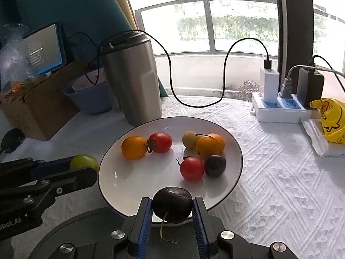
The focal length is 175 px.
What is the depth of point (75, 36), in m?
0.375
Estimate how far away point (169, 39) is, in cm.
159.8
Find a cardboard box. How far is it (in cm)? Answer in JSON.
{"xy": [44, 104], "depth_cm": 31.9}
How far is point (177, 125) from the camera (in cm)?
26.9
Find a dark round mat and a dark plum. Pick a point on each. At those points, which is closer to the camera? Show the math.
Dark round mat: at (66, 234), depth ≈ 17.8 cm
Dark plum: at (172, 204), depth ≈ 11.3 cm
Comparison: 11.3 < 17.8
Closer: dark plum
